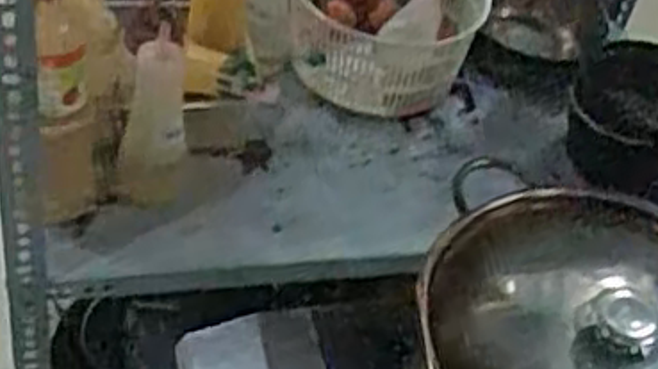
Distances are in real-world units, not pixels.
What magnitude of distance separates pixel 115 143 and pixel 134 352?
1.185 ft

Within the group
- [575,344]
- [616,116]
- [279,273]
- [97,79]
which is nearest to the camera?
[575,344]

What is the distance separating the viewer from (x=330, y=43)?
120.2 centimetres

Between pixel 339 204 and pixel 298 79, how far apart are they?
0.463 feet

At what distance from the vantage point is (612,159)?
1223 mm

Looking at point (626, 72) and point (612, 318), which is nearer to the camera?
point (612, 318)

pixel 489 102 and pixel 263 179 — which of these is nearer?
pixel 263 179

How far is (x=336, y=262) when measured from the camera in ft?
3.650

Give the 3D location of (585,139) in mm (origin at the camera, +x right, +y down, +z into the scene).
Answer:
(291, -51, 1239)

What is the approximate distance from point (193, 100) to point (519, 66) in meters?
0.407

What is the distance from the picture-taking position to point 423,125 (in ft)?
4.142

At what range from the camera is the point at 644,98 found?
124.7 centimetres

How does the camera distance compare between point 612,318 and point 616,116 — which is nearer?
point 612,318

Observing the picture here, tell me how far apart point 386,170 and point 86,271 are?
336 mm

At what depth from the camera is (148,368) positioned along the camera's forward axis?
1.329 m

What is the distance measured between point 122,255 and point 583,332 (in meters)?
0.518

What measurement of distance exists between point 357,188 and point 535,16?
390mm

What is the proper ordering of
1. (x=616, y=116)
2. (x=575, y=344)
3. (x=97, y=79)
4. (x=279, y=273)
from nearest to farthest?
(x=575, y=344)
(x=97, y=79)
(x=279, y=273)
(x=616, y=116)

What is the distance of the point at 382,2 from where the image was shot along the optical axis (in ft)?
4.199

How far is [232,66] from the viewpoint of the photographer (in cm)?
110.1

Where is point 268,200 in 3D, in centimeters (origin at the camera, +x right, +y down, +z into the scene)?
(-6.1, 1.6, 110.5)

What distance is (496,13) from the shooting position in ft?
4.604

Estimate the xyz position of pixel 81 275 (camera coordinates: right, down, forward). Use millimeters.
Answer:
(-245, 90, 1095)
